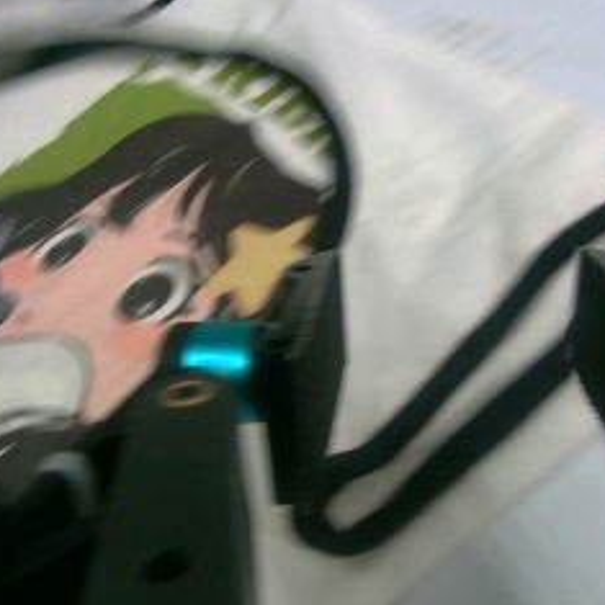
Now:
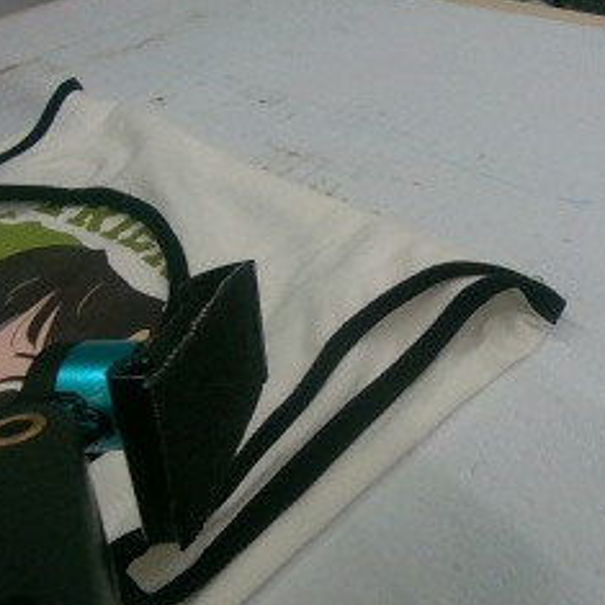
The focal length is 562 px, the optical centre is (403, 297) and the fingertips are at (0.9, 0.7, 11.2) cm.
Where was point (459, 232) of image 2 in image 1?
out of view
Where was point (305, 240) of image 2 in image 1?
[492, 127]
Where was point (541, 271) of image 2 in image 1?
out of view
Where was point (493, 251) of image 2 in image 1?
out of view
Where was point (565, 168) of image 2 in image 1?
out of view
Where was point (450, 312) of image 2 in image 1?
out of view
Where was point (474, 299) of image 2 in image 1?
out of view
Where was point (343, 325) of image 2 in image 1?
[554, 235]
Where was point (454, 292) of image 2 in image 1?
out of view
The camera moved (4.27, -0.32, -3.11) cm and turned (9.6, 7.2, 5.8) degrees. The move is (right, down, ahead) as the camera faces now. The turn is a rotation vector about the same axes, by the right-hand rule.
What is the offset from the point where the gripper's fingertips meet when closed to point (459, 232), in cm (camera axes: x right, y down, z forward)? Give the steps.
Match in image 1: out of view, so can't triangulate
Depth by eye ≈ 24.2 cm
Right of the camera = (x - centre x) × depth / focal length = (459 - 403) × 24.2 / 562 = 2.4 cm
Down from the camera = (y - centre y) × depth / focal length = (232 - 297) × 24.2 / 562 = -2.8 cm
Offset = (right, down, depth) - fingertips = (2.4, -2.8, 24.2) - (0.9, 0.7, 11.2) = (1.5, -3.5, 13.0) cm
Would the fingertips close on that exact spot? no
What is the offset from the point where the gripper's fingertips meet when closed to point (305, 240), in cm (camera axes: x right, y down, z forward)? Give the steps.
Match in image 1: (492, 127)
Lens distortion: small
Corrected for the turn = (492, 127) rotated by (-9.6, -7.2, -5.8) degrees = (407, 223)
Disparity in x = 407 - 305 = 102 px
Pixels from centre = 407 - 403 = 4 px
Depth = (focal length × move right - pixels from centre × move ahead) / disparity = (562 × 4.27 - 4 × (-3.11)) / 102 = (2399.74 - (-12.44)) / 102 = 2412.18 / 102 = 23.6 cm
Right of the camera = (x - centre x) × depth / focal length = (305 - 403) × 23.6 / 562 = -4.1 cm
Down from the camera = (y - centre y) × depth / focal length = (240 - 297) × 23.6 / 562 = -2.4 cm
Offset = (right, down, depth) - fingertips = (-4.1, -2.4, 23.6) - (0.9, 0.7, 11.2) = (-5.0, -3.1, 12.4) cm
Would the fingertips close on that exact spot? no
